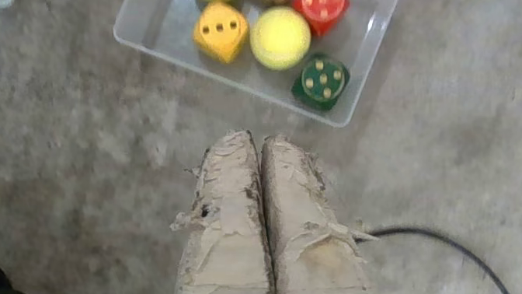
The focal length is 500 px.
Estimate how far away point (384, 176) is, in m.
0.58
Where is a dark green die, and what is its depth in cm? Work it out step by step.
Pixel: (318, 88)
Opposite edges: (308, 105), (335, 59)
Size in the image = sqrt((335 - 308)**2 + (105 - 59)**2) = 53 px
Actual size ~ 5.6 cm
Distance from the camera = focal length * actual size / size in the image = 500 * 5.6 / 53 = 52.8 cm
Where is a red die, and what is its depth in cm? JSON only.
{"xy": [321, 2], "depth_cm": 52.7}
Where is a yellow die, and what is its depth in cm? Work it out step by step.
Pixel: (217, 33)
Opposite edges: (209, 55), (232, 8)
Size in the image = sqrt((232 - 209)**2 + (55 - 8)**2) = 52 px
Actual size ~ 5.5 cm
Distance from the camera = focal length * actual size / size in the image = 500 * 5.5 / 52 = 52.9 cm
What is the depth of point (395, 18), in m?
0.57
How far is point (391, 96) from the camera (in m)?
0.57
